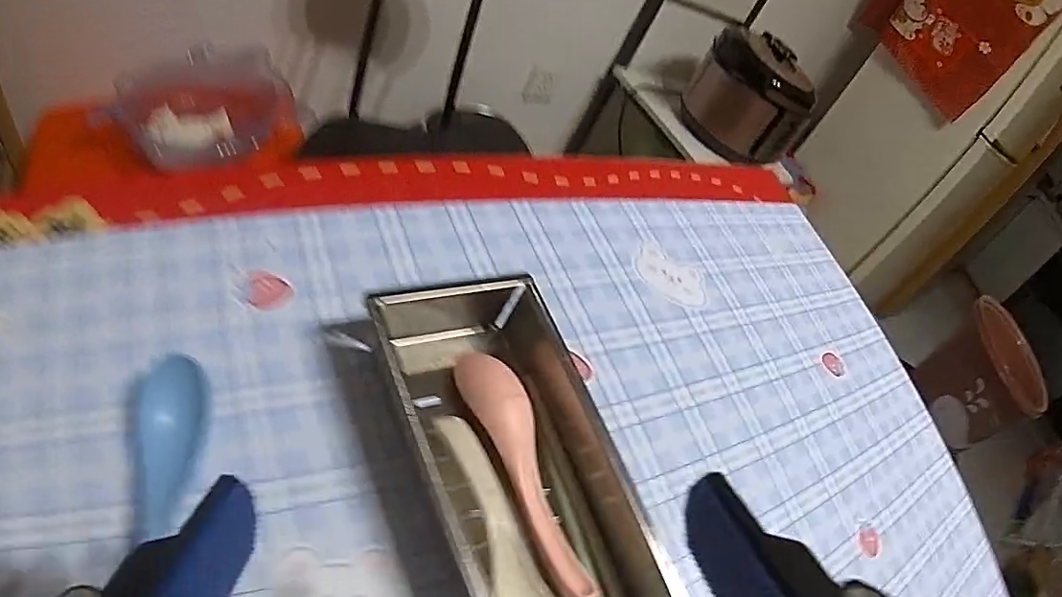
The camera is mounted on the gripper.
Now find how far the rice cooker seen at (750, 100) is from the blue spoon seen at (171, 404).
122.9 centimeters
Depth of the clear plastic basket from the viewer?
93.4 centimeters
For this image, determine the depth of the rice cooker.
109.0 centimeters
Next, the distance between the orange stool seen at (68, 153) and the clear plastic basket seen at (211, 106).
27.3 centimeters
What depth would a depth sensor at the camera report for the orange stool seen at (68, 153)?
79.4 centimeters
